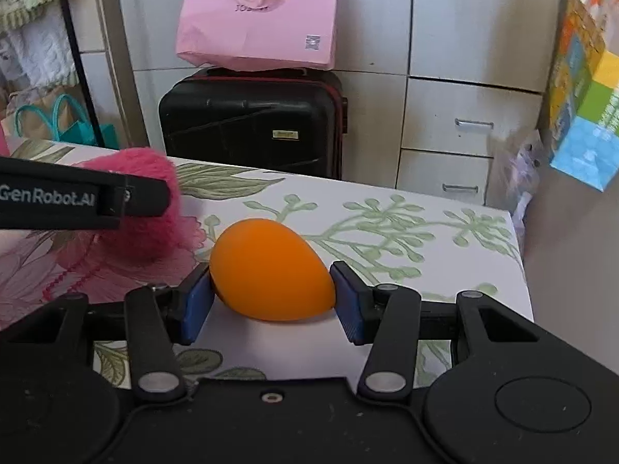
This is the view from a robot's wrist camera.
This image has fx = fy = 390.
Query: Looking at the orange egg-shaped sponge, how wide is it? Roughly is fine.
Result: 43 mm
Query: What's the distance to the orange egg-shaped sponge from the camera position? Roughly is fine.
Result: 131 mm
